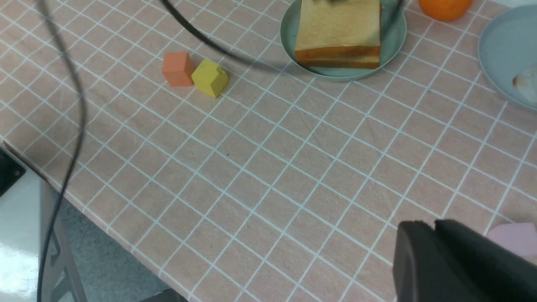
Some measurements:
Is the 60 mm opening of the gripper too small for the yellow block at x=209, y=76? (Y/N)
N

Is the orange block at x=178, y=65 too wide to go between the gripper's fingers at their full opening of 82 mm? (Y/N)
N

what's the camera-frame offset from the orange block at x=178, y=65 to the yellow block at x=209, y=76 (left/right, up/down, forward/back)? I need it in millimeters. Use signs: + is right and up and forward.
[49, -19, -14]

